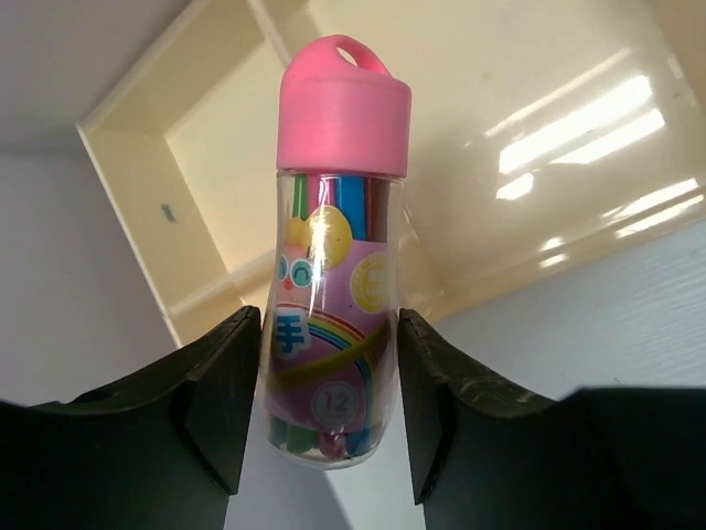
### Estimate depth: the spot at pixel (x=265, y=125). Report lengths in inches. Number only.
12.7

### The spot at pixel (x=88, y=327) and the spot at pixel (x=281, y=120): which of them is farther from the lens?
spot at pixel (x=88, y=327)

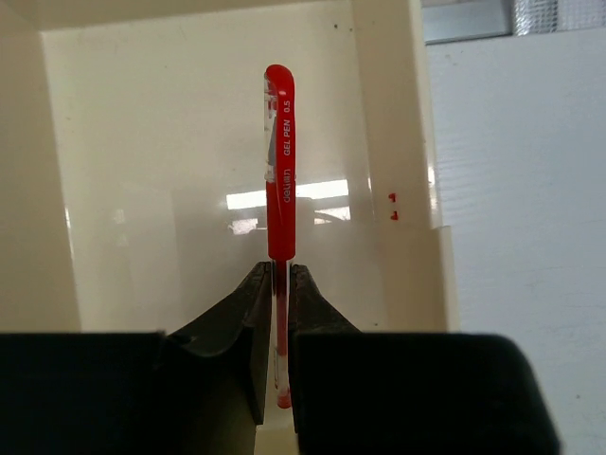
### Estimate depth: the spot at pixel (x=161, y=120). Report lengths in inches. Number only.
7.4

